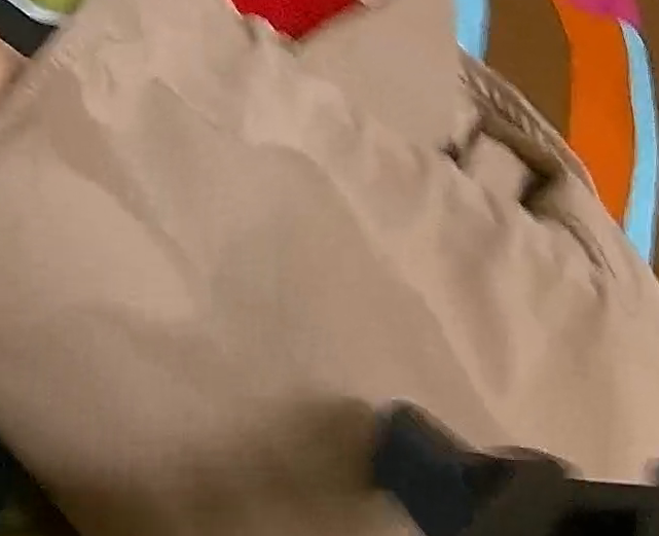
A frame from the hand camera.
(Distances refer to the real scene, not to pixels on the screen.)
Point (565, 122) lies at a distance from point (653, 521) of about 0.39 meters.
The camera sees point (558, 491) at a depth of 0.09 meters.
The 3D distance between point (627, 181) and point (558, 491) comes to 0.41 meters.
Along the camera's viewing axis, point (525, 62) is 0.44 meters out.
